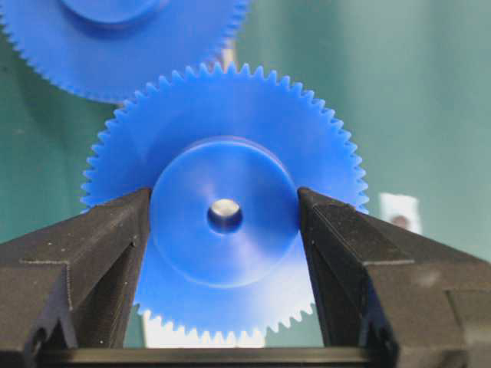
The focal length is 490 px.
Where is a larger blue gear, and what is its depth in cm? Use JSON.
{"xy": [97, 49], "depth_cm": 22.1}
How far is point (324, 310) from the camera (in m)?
0.124
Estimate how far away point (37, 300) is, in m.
0.088
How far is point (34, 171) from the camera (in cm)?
28.2
